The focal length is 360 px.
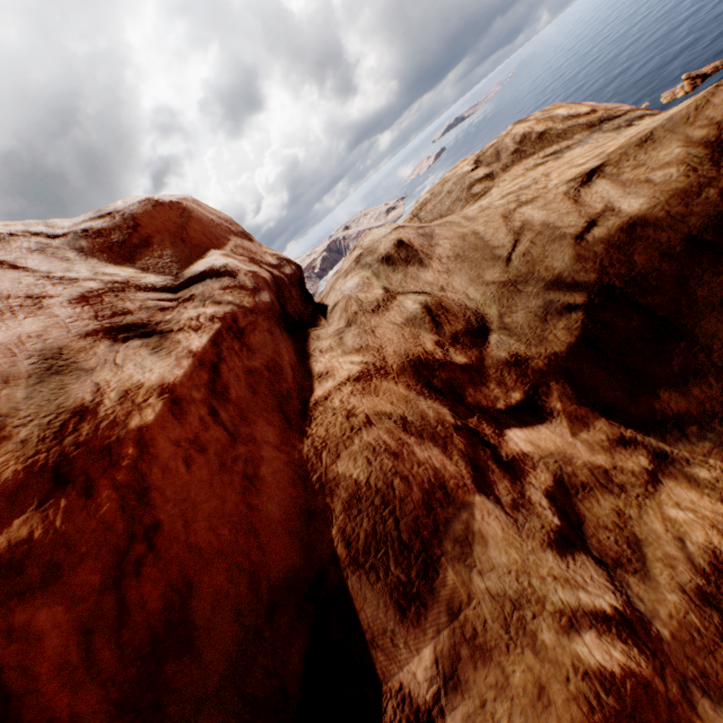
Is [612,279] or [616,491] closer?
[616,491]

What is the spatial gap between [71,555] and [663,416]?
5559 mm

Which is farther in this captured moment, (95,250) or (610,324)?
(95,250)

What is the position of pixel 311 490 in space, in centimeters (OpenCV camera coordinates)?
(-49, 125, 350)

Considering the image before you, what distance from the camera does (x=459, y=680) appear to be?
2.37 meters

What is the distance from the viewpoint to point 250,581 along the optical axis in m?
2.96

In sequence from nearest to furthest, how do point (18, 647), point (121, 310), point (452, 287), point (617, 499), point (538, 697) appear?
point (18, 647), point (538, 697), point (617, 499), point (121, 310), point (452, 287)

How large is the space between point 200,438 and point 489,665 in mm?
2700

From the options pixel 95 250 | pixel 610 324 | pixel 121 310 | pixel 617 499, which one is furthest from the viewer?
pixel 95 250

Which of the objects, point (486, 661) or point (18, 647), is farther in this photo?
point (486, 661)

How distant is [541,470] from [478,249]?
412cm

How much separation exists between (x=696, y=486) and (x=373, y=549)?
3.40 m

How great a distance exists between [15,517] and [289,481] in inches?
75.3

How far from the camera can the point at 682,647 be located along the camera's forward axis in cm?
267

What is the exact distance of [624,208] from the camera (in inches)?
189

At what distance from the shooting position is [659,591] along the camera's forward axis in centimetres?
297

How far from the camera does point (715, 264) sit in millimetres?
4090

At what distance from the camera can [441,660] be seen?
252 cm

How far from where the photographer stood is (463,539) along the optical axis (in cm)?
307

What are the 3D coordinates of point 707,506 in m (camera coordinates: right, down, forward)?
(3.39, 1.42, 3.54)

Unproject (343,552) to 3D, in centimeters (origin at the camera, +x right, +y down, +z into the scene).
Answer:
(-15, 168, 317)

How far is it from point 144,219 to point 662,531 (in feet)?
25.4

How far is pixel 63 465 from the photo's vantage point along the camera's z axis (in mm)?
2510
